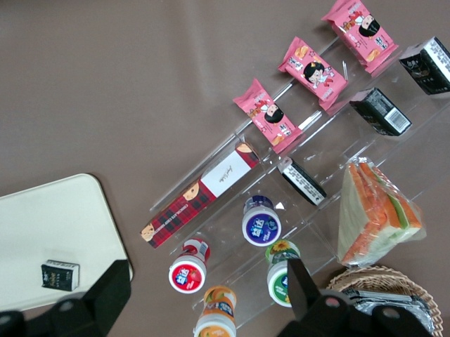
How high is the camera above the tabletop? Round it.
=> It's 0.53 meters up.
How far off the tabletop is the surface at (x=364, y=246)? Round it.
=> Its height is 0.21 meters.
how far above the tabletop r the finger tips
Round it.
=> The drop is 0.39 meters.
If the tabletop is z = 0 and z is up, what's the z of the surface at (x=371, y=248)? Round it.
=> It's 0.22 meters up.
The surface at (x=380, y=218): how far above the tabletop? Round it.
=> It's 0.24 meters up.
